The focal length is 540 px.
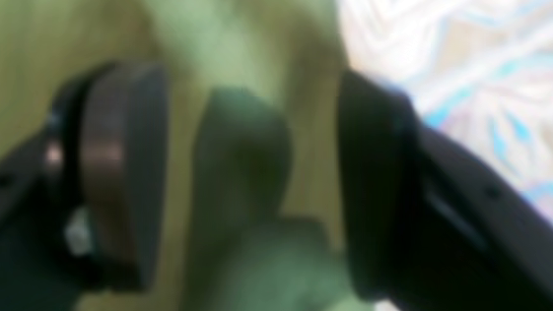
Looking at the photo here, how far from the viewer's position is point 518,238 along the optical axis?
0.233 ft

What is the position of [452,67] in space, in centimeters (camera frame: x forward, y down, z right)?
(16.3, -2.6, 5.2)

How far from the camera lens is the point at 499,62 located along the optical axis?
16.2 cm

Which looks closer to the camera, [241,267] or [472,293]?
[472,293]

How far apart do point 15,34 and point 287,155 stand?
97 millimetres

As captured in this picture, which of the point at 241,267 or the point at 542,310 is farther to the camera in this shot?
the point at 241,267

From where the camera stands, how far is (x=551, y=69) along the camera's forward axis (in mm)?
162

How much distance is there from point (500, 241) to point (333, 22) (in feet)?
0.350

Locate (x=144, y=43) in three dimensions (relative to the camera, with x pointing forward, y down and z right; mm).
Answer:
(166, -35, -42)

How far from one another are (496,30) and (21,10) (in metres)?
0.147

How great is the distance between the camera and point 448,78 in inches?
6.44

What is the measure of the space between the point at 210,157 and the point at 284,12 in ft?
0.163

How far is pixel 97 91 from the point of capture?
8.9cm

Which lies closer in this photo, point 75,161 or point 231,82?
point 75,161

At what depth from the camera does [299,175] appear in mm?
162

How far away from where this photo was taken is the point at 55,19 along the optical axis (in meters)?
0.168

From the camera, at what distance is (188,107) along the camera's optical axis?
0.539 feet

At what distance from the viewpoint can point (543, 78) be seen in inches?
6.39

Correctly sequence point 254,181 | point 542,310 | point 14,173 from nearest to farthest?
point 542,310 < point 14,173 < point 254,181

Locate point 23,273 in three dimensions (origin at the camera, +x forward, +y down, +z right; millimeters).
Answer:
(76, 17, -37)

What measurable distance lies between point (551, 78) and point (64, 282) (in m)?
0.144

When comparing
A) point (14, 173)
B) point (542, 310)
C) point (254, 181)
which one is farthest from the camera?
point (254, 181)

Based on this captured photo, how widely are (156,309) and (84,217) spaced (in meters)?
0.082
